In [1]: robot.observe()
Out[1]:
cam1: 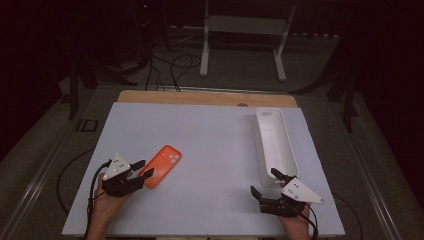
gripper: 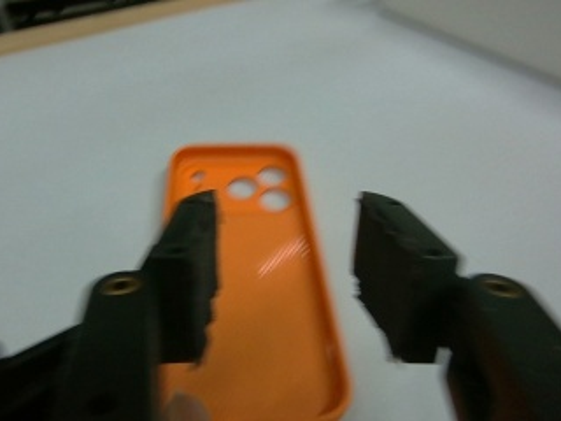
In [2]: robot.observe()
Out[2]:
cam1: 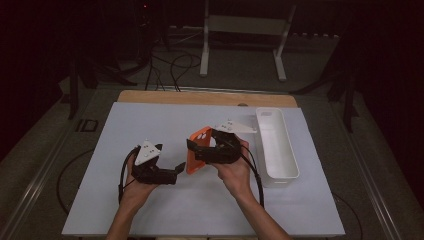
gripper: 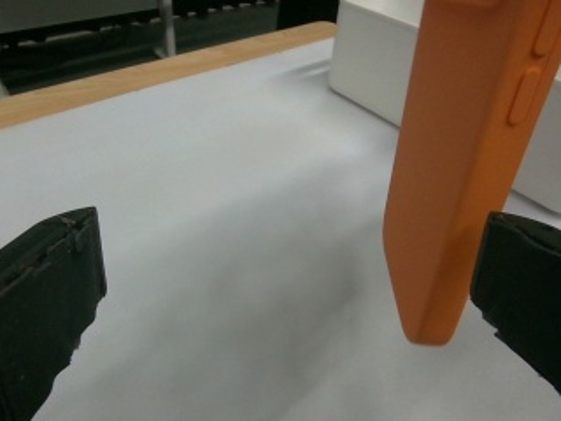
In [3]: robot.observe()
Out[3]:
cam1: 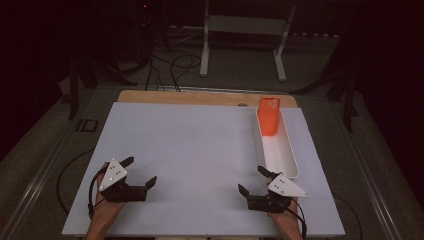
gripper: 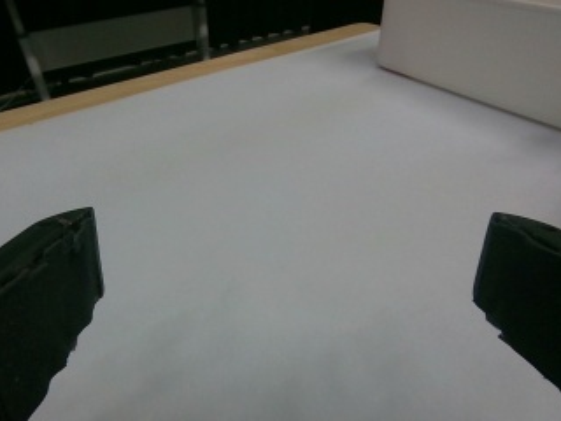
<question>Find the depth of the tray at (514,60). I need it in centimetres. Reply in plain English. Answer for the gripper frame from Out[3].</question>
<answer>The depth of the tray at (514,60) is 36.0cm.</answer>
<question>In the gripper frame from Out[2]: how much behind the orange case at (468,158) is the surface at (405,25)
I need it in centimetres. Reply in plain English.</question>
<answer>From the camera, the surface at (405,25) is more distant than the orange case at (468,158) by 23.8cm.</answer>
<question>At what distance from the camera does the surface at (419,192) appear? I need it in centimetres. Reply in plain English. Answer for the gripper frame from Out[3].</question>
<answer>Relative to the camera, the surface at (419,192) sits at a depth of 28.5cm.</answer>
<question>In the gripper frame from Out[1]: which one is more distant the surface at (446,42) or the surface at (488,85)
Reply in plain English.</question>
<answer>Comparing the surface at (488,85) and the surface at (446,42), the more distant object is the surface at (446,42).</answer>
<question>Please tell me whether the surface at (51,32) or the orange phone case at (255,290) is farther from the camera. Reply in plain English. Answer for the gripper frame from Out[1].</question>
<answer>Of the two, the surface at (51,32) and the orange phone case at (255,290), the farther is the surface at (51,32).</answer>
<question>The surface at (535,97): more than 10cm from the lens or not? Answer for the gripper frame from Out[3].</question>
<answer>yep</answer>
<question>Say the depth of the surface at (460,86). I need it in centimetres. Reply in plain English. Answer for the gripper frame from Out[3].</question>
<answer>The range from the camera to the surface at (460,86) is 40.8cm.</answer>
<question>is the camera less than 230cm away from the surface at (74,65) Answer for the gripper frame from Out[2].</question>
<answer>yep</answer>
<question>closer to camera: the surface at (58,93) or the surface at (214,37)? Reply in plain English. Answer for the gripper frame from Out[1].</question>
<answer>Comparing the surface at (58,93) and the surface at (214,37), the smaller distance from the camera belongs to the surface at (58,93).</answer>
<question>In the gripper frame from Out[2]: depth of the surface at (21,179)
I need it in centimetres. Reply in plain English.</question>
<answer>The surface at (21,179) sits 27.6cm from the camera.</answer>
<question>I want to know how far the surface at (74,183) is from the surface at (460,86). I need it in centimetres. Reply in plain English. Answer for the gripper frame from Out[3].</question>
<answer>Taking depth into account, the surface at (74,183) and the surface at (460,86) are 38.1cm apart.</answer>
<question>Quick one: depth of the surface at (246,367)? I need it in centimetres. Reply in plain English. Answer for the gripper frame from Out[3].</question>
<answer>The z-distance from the camera to the surface at (246,367) is 17.6cm.</answer>
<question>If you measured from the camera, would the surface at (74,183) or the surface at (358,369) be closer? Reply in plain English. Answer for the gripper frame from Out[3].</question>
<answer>Between the surface at (74,183) and the surface at (358,369), the one that comes first in depth is the surface at (358,369).</answer>
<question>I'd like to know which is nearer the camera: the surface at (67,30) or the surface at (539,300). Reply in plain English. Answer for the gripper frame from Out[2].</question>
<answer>Between the surface at (539,300) and the surface at (67,30), the nearer to the camera turns out to be the surface at (539,300).</answer>
